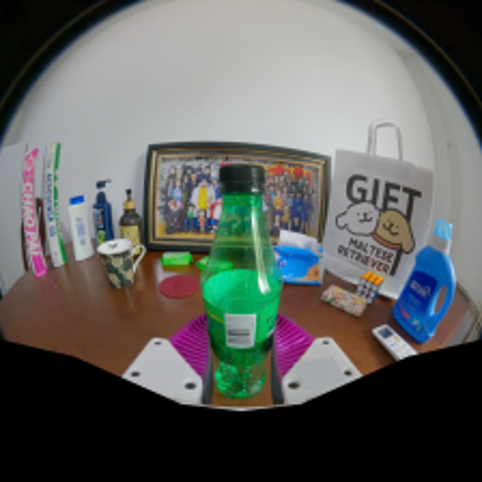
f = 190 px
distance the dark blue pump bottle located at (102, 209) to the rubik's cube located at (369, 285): 29 inches
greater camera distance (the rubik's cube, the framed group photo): the framed group photo
